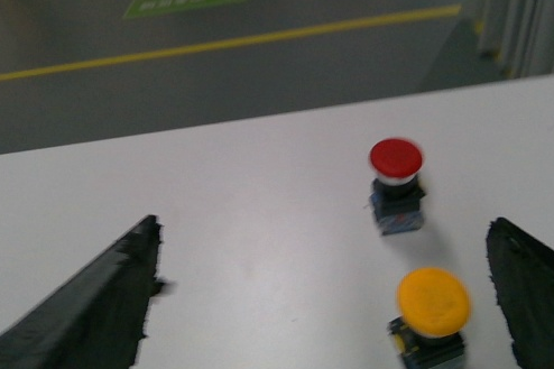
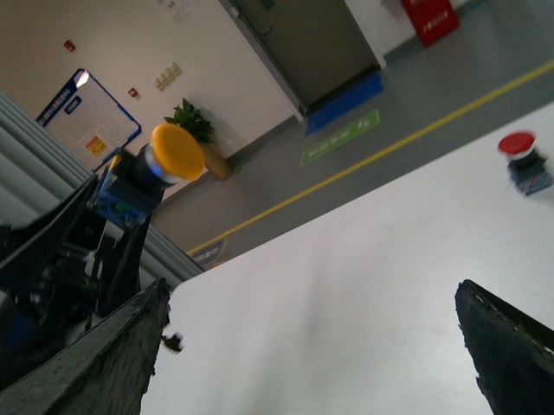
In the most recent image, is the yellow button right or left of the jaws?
Left

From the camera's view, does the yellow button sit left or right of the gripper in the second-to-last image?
Right

